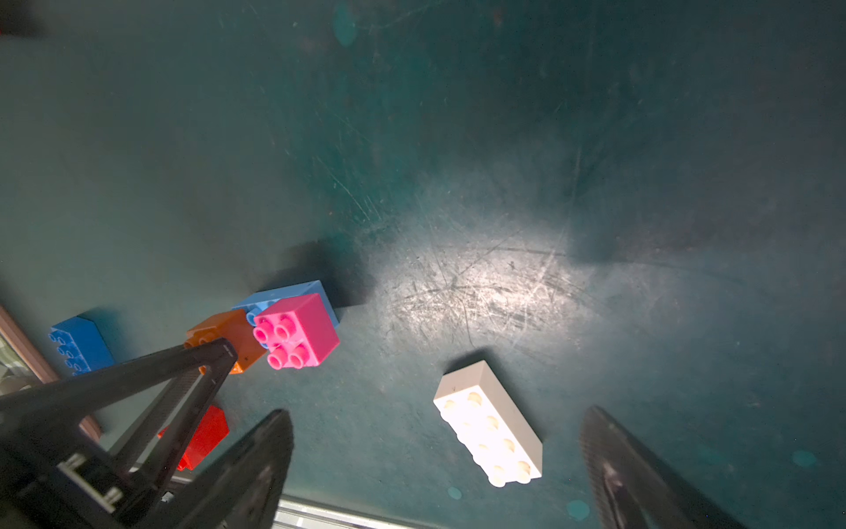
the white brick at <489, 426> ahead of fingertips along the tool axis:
0.04 meters
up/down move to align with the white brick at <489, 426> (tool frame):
down 0.06 meters
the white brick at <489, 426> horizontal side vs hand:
right
